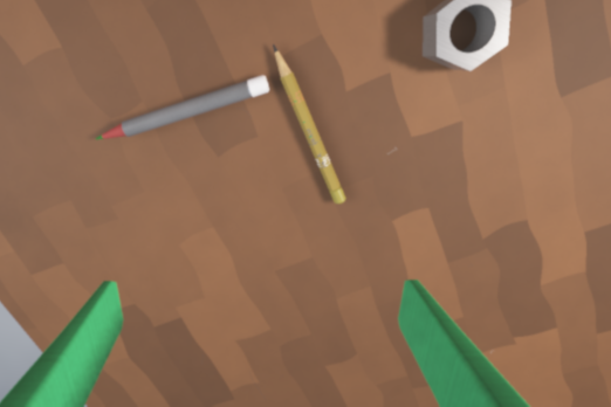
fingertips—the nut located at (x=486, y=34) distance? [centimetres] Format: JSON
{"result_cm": 17.0}
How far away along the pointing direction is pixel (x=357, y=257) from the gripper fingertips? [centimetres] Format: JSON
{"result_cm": 12.1}
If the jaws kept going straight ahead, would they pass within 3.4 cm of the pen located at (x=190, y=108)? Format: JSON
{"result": false}
